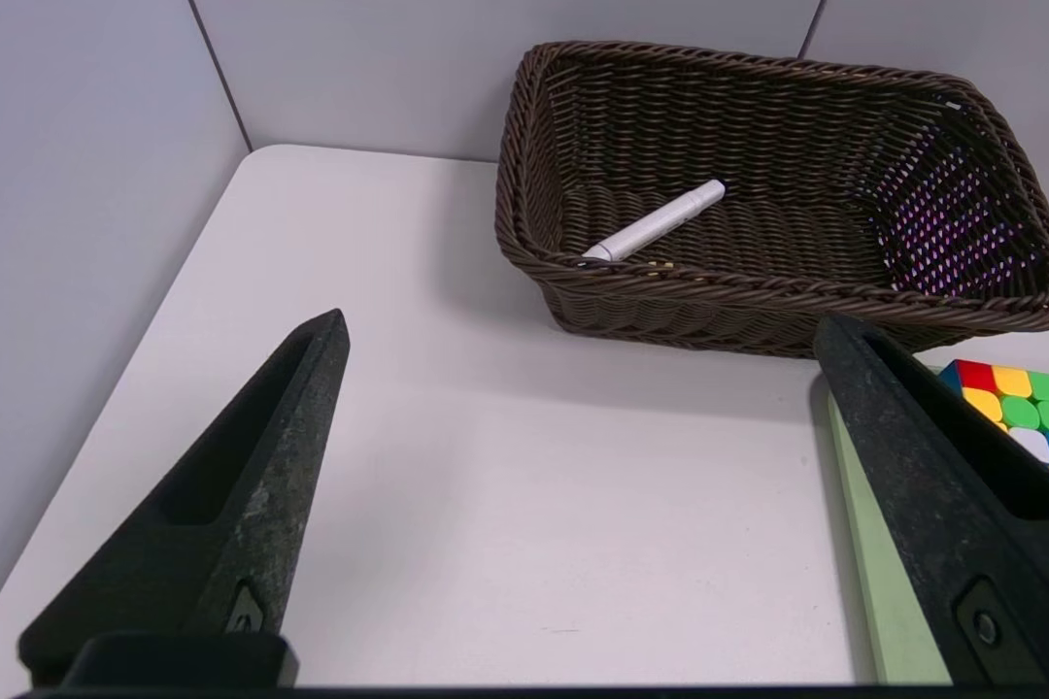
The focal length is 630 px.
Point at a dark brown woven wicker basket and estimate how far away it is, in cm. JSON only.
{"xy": [878, 224], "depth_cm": 44.9}
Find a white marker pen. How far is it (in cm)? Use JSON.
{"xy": [641, 234], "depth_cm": 41.8}
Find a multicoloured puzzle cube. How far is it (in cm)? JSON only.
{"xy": [1021, 399], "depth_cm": 32.0}
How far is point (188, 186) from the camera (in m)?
0.445
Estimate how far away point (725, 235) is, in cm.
44.6
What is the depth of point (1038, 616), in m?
0.066
